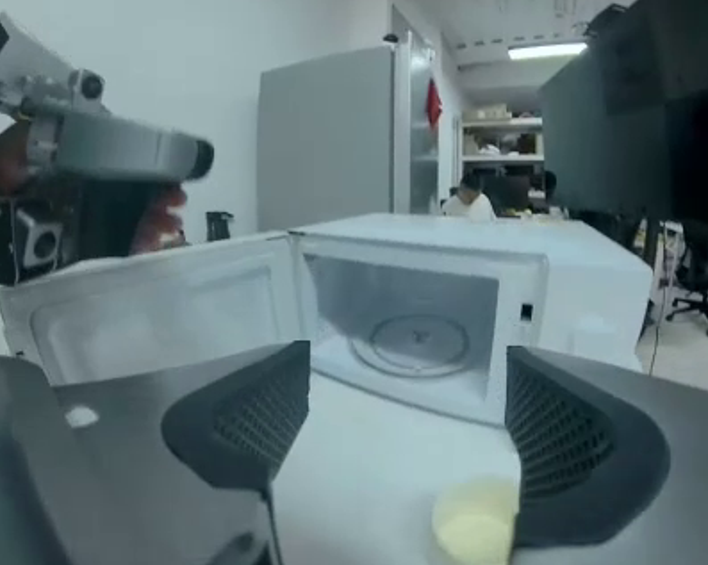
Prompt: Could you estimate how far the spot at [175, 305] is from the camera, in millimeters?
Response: 298 millimeters

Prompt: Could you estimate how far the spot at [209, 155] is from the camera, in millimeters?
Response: 141 millimeters

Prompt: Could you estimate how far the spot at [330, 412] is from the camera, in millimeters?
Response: 411 millimeters

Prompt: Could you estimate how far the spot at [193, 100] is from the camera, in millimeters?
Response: 737 millimeters

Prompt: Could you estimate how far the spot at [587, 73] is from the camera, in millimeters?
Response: 595 millimeters

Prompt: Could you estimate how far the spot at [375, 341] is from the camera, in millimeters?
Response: 505 millimeters

